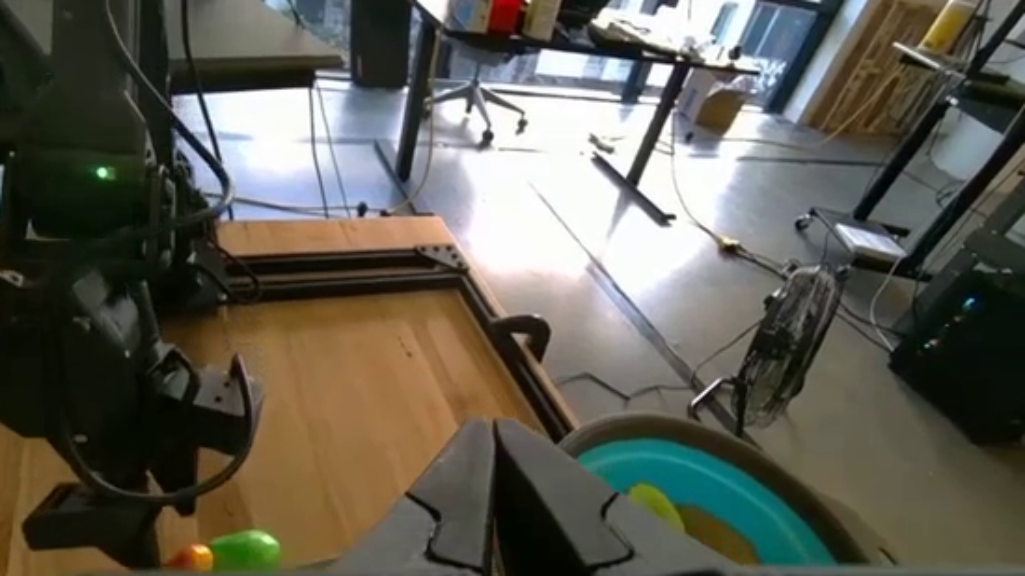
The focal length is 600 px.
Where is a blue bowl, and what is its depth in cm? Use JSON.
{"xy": [697, 478], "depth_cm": 39.8}
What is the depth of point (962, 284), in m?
2.381
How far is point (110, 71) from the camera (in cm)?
33.9
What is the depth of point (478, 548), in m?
0.061
